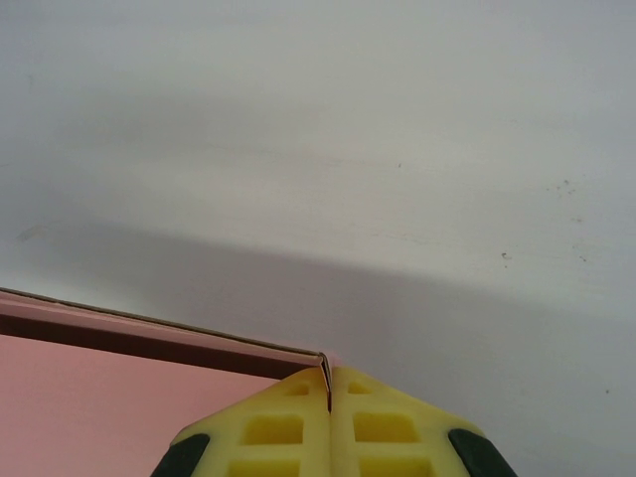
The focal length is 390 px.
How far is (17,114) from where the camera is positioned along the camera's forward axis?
37.9 centimetres

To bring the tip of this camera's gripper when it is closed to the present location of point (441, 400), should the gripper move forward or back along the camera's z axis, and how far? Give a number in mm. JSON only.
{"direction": "forward", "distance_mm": 100}

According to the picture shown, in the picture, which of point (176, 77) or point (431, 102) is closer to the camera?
point (431, 102)

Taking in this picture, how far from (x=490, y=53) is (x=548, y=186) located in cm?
15.3

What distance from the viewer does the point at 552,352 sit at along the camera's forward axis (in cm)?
20.0

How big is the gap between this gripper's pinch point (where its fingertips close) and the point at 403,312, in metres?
0.136

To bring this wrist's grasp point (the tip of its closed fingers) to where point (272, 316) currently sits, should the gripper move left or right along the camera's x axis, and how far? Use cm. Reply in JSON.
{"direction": "left", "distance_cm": 2.9}

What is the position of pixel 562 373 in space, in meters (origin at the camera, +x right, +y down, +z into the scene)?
(0.123, 0.068, 0.194)

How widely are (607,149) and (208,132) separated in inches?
11.88

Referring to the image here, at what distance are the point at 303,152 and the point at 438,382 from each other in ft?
0.618

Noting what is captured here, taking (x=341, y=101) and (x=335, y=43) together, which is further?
(x=335, y=43)

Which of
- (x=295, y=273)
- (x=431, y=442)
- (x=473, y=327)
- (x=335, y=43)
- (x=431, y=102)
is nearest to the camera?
(x=431, y=442)

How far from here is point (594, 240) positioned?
230mm

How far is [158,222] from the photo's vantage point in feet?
0.921

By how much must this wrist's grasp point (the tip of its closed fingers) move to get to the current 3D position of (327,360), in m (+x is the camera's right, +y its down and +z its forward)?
(0.003, 0.029, 0.113)

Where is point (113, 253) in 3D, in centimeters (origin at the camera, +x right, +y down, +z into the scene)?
(-14.4, 1.1, 27.0)

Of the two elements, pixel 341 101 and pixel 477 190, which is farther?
pixel 341 101

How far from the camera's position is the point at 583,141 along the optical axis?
0.892 feet

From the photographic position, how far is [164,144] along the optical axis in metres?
0.326

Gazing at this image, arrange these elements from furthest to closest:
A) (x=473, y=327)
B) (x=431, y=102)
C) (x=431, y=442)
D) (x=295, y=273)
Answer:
(x=431, y=102)
(x=295, y=273)
(x=473, y=327)
(x=431, y=442)

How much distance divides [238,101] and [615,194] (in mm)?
295

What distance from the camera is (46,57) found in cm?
43.4

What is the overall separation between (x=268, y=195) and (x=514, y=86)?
0.217 m

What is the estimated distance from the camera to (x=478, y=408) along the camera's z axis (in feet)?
0.623

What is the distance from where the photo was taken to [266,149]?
30.8cm

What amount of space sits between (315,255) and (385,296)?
0.169ft

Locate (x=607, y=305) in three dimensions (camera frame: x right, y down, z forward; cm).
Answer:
(15.6, 3.6, 20.9)
